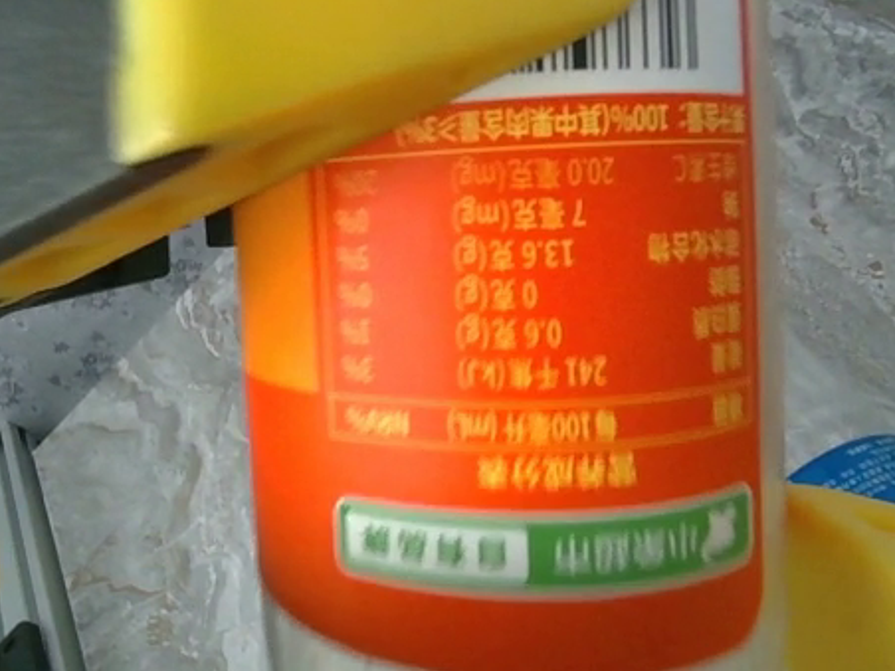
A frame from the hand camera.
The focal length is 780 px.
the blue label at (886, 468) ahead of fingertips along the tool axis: 0.112m.
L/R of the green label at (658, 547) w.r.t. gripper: Right.
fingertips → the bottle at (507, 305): 0.046m.
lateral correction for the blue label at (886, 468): Right.
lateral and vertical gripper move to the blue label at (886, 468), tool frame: Right 0.160m, then down 0.093m.
